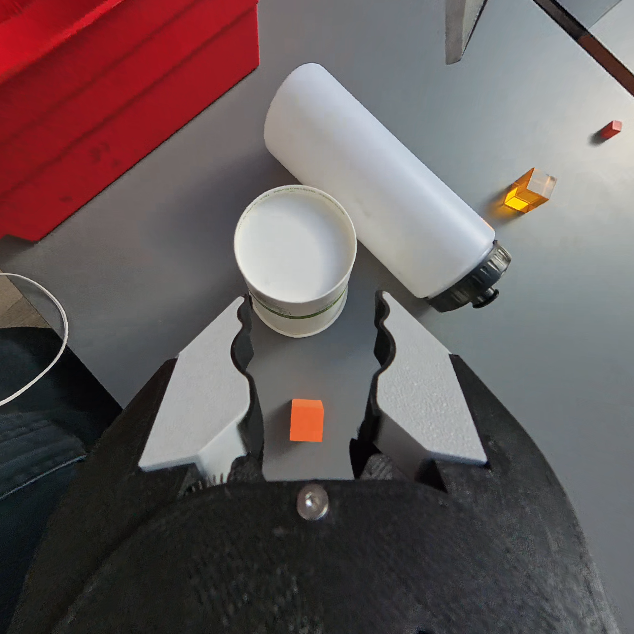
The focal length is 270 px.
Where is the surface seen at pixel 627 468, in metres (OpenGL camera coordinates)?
(0.278, -0.136, -0.238)

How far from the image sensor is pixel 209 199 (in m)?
0.246

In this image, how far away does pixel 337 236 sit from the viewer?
0.448 feet

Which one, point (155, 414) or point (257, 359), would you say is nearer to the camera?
point (155, 414)

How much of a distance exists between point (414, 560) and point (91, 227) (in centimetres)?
31.4

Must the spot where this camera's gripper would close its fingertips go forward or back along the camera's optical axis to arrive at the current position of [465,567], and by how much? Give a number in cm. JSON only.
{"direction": "back", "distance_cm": 11.1}

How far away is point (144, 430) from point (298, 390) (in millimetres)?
171

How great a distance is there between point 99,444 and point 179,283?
19.5cm

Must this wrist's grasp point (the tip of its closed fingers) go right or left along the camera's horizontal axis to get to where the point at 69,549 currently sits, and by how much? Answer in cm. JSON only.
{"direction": "left", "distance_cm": 4.3}

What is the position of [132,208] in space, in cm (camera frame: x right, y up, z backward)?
(-16.7, 9.9, -24.1)

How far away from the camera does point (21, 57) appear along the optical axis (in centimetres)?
24.8

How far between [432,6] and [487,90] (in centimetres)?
10.9

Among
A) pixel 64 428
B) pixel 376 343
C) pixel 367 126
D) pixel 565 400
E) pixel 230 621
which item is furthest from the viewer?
pixel 565 400

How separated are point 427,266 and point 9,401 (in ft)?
1.028

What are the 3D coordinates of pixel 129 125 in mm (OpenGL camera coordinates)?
(-150, 153, -213)

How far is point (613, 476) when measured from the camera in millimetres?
236

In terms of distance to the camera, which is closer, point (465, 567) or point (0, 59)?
point (465, 567)

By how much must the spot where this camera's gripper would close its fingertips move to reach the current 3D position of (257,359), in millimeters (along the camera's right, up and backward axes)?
(-50, -50, -80)

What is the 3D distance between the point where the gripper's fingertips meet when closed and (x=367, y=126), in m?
0.127

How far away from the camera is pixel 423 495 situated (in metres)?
0.051

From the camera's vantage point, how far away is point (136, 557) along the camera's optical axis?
0.143 ft

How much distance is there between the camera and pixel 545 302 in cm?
25.2

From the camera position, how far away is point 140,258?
23.7 centimetres

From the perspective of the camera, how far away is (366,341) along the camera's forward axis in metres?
0.240

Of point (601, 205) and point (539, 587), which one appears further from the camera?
point (601, 205)

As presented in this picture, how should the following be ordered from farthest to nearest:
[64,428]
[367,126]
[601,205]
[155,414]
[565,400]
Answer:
1. [601,205]
2. [565,400]
3. [64,428]
4. [367,126]
5. [155,414]

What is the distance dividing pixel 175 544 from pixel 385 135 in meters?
0.228
